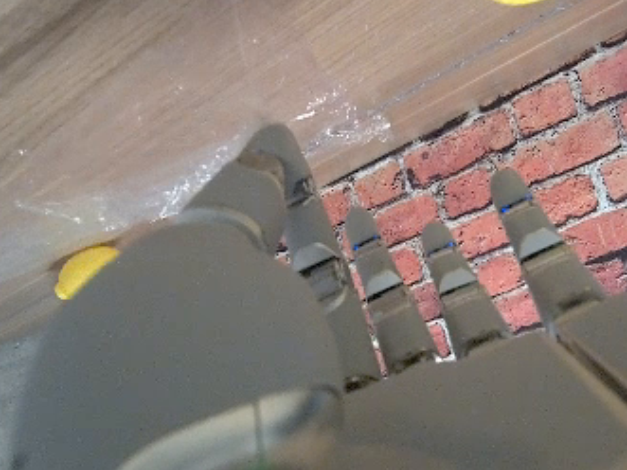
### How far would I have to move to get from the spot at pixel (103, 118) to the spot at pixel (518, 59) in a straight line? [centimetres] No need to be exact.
46 cm.

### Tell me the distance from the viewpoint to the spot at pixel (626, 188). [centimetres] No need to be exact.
61 cm.

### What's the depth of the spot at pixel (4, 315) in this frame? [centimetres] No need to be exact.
69 cm.

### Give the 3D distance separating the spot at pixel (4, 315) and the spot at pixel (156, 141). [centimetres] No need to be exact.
54 cm.

